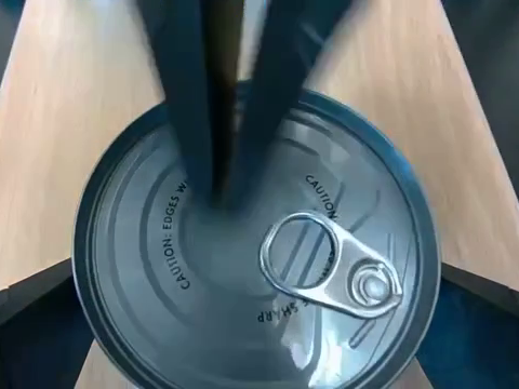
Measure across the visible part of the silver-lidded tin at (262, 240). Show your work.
Actual span ≈ 8.6 cm
Endpoints: (73, 243), (434, 238)
Apparent span = √((434 − 73)² + (243 − 238)²) = 361 px
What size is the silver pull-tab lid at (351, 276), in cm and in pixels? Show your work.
Actual span ≈ 3.4 cm
Endpoints: (266, 234), (400, 301)
Apparent span = √((400 − 266)² + (301 − 234)²) = 150 px
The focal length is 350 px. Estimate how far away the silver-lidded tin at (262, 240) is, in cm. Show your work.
Depth = focal length × actual span ÷ apparent span = 350 × 8.6 ÷ 361 = 8.3 cm
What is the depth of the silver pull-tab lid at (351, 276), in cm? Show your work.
Depth = focal length × actual span ÷ apparent span = 350 × 3.4 ÷ 150 = 7.9 cm
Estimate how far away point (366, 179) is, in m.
0.085
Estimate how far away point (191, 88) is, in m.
0.061
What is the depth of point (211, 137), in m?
0.070
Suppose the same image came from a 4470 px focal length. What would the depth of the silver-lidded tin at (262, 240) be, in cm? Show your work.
Depth = focal length × actual span ÷ apparent span = 4470 × 8.6 ÷ 361 = 106.5 cm
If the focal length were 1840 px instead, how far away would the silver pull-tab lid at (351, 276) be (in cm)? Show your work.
Depth = focal length × actual span ÷ apparent span = 1840 × 3.4 ÷ 150 = 41.7 cm
